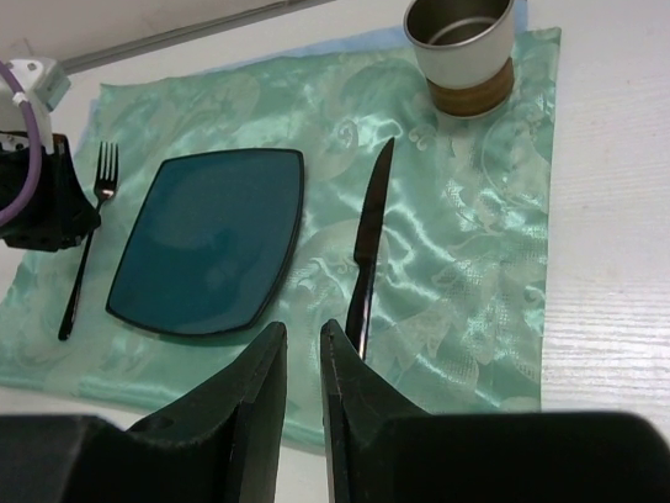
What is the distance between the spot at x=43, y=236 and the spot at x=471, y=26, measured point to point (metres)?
~0.392 metres
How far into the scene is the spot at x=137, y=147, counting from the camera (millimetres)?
~557 millimetres
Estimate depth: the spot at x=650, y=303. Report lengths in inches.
~11.5 inches
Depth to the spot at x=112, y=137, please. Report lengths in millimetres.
~589 millimetres
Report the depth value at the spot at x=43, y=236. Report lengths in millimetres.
~405 millimetres
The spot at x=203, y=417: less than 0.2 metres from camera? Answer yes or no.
yes
